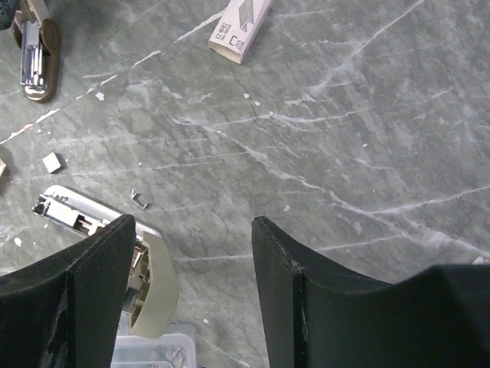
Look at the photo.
The remaining forward travel before the fingers are even with the stapler at 40,55 is 172 mm.
Taken left-right from the claw, the stapler at 40,55 is located 131 mm to the left.
